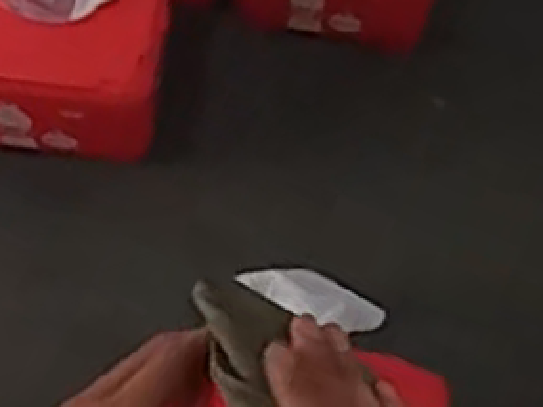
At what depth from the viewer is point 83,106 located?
2.184 ft

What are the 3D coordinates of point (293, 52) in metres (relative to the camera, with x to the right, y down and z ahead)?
(0.014, -0.098, 0.786)

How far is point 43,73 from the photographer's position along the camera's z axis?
661 mm

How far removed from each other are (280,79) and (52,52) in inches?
6.52

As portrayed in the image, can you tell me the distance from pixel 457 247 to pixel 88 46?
10.11 inches

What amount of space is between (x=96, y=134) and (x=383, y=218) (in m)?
0.18

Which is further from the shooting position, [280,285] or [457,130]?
[457,130]

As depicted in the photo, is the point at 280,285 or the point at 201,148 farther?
the point at 201,148

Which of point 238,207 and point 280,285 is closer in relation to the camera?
point 280,285

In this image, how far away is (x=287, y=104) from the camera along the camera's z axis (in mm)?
775

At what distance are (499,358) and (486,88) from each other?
0.18m

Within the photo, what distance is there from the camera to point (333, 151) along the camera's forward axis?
30.27 inches

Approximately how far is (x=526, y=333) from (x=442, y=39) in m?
0.20

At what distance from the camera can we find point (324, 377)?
1.679 ft

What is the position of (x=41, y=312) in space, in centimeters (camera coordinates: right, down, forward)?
(-13.4, 6.3, 71.3)

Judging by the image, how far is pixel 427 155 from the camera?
776mm

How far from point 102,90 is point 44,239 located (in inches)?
4.29

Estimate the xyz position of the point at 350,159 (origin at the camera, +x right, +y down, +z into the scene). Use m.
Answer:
(0.050, -0.028, 0.769)

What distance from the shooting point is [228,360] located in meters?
0.52

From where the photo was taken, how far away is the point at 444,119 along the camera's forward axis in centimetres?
78.4

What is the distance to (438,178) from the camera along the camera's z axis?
0.77 meters
